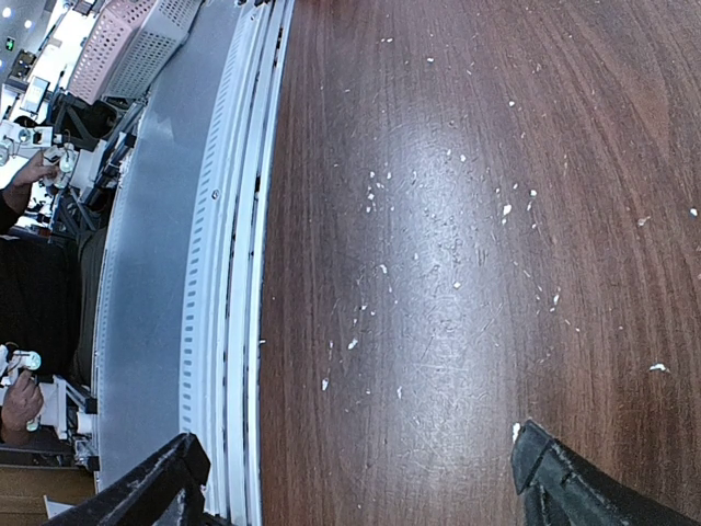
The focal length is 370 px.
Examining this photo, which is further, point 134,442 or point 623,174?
point 134,442

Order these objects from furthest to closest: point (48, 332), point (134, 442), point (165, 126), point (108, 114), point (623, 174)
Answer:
point (108, 114)
point (48, 332)
point (165, 126)
point (134, 442)
point (623, 174)

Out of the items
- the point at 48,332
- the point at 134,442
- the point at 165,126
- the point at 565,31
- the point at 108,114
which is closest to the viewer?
the point at 565,31

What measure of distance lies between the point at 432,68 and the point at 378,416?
21.5 cm

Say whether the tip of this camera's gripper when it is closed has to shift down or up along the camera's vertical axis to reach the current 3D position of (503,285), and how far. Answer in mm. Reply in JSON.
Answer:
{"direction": "up", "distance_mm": 43}

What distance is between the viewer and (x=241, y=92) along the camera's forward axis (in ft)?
1.239

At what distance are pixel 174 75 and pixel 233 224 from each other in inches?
19.91

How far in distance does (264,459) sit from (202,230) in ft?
0.752

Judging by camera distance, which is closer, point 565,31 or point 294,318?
point 565,31

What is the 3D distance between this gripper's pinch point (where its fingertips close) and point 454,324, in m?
0.098

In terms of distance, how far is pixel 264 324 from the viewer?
26.7 cm

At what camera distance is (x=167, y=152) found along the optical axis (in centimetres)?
50.0

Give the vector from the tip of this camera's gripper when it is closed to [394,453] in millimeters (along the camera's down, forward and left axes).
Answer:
(48, 87, -19)

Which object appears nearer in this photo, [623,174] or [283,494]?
[623,174]

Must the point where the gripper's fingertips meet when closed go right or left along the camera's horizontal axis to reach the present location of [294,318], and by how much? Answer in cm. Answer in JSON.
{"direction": "left", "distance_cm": 4.4}

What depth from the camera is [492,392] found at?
0.511 feet

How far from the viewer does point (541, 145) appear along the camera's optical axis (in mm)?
163

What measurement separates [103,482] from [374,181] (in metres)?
0.715

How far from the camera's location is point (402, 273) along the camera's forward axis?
0.201 meters

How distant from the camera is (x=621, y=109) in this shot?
138mm

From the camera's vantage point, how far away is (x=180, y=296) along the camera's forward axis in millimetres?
361

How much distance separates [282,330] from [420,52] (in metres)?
0.217

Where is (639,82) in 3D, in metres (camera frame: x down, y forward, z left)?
(-0.088, 0.132, -0.140)

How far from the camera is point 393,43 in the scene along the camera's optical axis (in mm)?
245

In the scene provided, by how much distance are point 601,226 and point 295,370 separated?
19.9 cm

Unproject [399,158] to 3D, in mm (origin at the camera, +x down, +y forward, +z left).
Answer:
(-62, 219, -26)

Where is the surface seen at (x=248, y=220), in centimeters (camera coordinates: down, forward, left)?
(-3.4, 31.0, 9.3)
